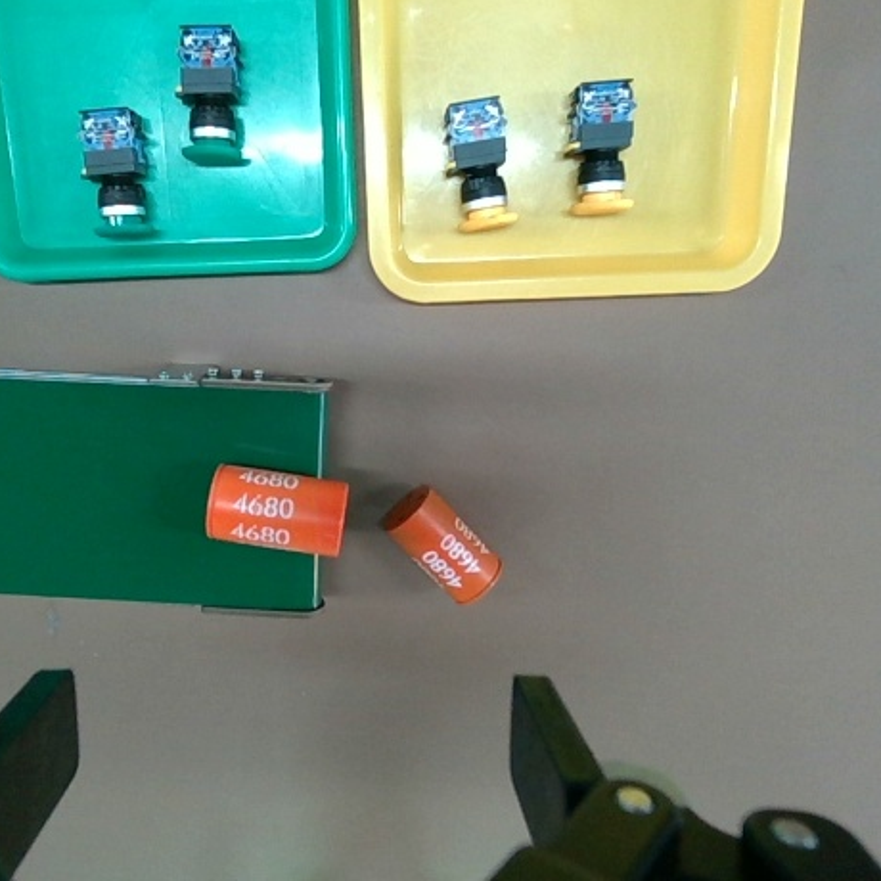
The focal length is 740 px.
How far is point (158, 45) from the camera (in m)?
0.479
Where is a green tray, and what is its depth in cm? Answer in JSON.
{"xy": [52, 39], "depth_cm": 47.9}
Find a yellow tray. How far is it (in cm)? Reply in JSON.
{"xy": [703, 33], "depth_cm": 46.6}
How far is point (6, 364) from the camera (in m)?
0.533
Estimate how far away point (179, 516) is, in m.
0.481
